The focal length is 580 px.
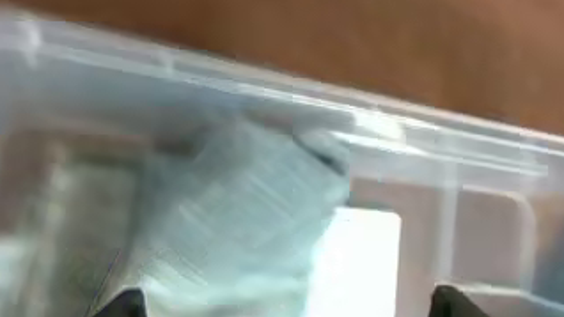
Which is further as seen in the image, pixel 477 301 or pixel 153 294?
pixel 477 301

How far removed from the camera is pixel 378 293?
1.219 ft

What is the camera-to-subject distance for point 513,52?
0.429 m

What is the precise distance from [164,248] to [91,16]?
0.140 metres

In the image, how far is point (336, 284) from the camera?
35.9 centimetres

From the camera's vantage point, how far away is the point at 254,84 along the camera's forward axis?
226 mm

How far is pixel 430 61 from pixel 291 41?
10.6 centimetres

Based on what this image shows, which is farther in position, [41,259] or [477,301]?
[477,301]

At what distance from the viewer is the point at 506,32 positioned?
0.427m

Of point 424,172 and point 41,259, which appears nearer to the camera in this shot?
point 41,259

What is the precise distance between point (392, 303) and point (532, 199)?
13.7 cm

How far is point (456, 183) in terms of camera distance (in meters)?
0.396

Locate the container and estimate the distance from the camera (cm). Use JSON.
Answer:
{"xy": [524, 156], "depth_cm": 31.2}

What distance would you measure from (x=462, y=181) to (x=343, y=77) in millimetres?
111

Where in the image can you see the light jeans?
(231, 220)

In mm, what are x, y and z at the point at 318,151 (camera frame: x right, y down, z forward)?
(17, -4, 262)

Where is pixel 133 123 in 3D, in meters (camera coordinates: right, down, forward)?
(-0.073, -0.018, 0.285)

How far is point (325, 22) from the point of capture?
36.7 cm

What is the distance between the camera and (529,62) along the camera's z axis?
1.429 feet
